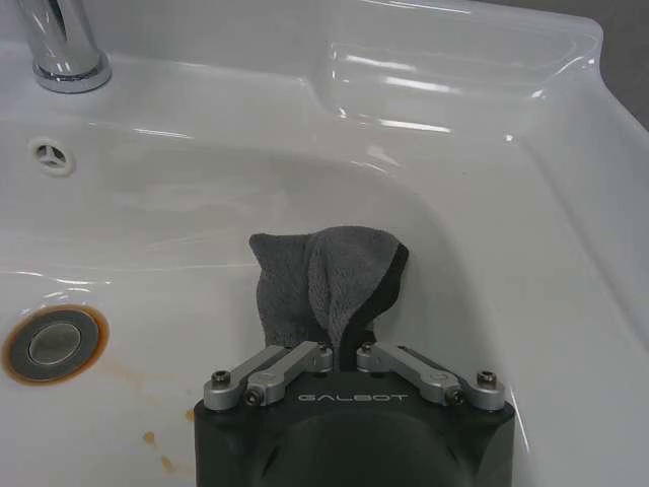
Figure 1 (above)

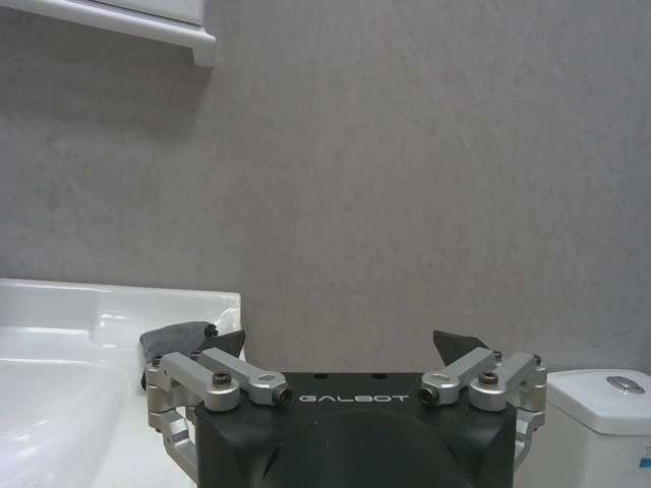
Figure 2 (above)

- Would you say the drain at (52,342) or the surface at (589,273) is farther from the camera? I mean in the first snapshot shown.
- The drain at (52,342), I'd say.
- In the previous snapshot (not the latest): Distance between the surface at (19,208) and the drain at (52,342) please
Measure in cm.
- Estimated: 10.2 cm.
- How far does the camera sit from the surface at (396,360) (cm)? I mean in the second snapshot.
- The depth is 80.0 cm.
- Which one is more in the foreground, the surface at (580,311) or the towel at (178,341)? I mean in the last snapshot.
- the towel at (178,341)
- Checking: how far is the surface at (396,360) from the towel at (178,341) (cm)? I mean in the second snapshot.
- Close to 46.1 cm.
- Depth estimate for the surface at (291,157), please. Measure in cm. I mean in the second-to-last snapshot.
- The depth is 27.5 cm.
